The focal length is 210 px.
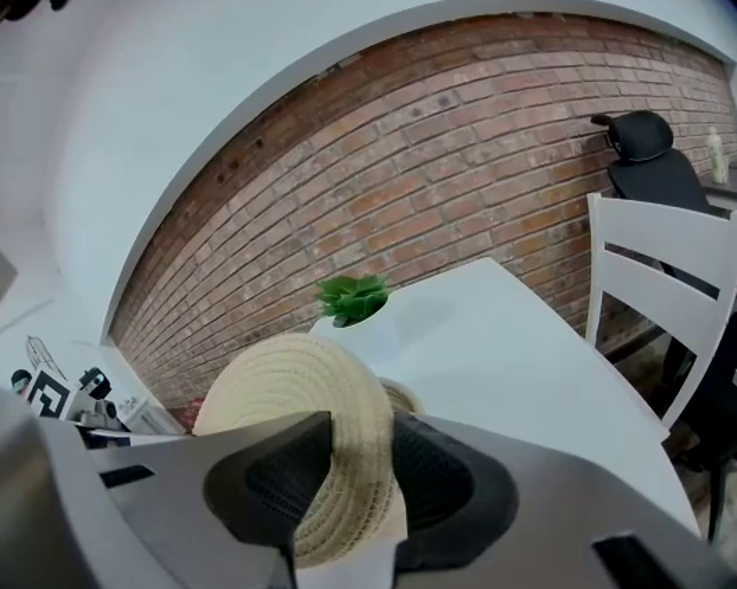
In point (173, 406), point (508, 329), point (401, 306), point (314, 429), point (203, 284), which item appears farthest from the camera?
point (173, 406)

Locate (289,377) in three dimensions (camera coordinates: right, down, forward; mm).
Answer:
(-52, 55, 127)

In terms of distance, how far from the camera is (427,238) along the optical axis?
2.030 ft

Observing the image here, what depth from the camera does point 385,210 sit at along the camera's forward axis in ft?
1.99

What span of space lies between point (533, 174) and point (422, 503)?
778 mm

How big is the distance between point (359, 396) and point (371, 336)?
9.04 inches

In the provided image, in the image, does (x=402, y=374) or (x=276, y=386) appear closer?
(x=276, y=386)

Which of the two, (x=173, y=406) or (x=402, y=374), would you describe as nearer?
(x=402, y=374)

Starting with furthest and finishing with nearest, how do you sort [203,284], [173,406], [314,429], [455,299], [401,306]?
[173,406]
[203,284]
[401,306]
[455,299]
[314,429]

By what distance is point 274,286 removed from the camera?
2.483 feet

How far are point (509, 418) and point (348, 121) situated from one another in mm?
749

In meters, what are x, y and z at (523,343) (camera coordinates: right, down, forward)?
(0.216, 0.065, 0.251)

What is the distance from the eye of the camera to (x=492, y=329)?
30.7 cm

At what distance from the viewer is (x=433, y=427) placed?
0.271ft

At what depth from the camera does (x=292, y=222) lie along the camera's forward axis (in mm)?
659

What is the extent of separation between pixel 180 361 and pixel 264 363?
1590 mm

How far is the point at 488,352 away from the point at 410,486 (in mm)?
248

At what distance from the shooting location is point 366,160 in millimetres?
562

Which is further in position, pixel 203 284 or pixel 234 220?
pixel 203 284

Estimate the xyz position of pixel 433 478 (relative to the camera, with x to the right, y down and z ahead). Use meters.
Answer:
(0.028, 0.075, 0.066)

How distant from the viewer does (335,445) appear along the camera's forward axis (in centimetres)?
9.7

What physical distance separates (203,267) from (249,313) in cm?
29.6

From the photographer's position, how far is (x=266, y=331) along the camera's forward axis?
2.766ft
